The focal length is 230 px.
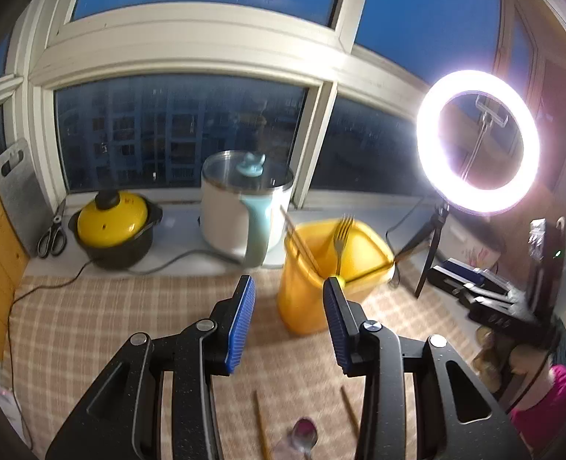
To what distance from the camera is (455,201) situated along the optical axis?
1.097ft

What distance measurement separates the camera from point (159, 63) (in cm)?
29.5

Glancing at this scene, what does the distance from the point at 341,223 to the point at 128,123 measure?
1.620ft

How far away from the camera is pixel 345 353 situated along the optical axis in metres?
0.071

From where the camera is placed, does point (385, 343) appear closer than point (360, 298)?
Yes

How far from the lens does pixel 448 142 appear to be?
1.028 ft

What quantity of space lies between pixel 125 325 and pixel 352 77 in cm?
64.3

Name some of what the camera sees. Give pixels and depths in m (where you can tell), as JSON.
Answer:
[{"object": "cutting board", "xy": [17, 191]}, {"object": "white electric pot", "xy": [243, 209], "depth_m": 0.340}, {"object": "spoon", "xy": [305, 434]}, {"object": "metal fork", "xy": [342, 235], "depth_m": 0.346}, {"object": "yellow plastic container", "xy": [316, 283], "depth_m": 0.237}, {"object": "tripod", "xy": [479, 139]}]

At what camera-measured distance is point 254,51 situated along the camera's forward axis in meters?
0.326

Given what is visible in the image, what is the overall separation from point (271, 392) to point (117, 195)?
15.21 inches

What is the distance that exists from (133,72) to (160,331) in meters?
0.476

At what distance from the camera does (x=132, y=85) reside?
0.328m

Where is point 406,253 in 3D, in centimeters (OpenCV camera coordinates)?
(25.5, 4.9, 41.9)

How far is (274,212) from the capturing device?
1.226 ft

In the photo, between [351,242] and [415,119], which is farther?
[415,119]

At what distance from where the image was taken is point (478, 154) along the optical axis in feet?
0.931

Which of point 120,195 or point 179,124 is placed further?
point 179,124

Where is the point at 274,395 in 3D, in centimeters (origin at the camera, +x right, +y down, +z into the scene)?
(-1.2, 21.8, 24.2)
